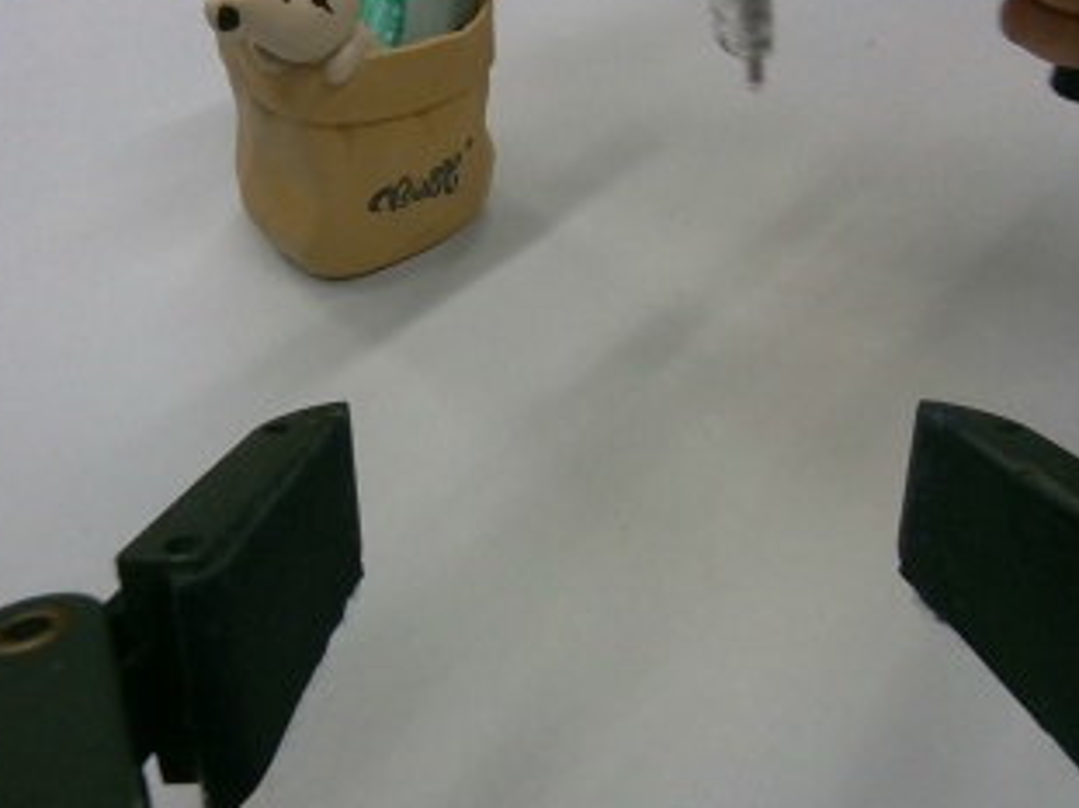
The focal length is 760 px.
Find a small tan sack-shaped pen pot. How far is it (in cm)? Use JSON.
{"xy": [366, 154], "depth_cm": 21.4}
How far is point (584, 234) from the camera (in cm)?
27.7
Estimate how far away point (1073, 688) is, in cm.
7.4
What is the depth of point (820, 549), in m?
0.215
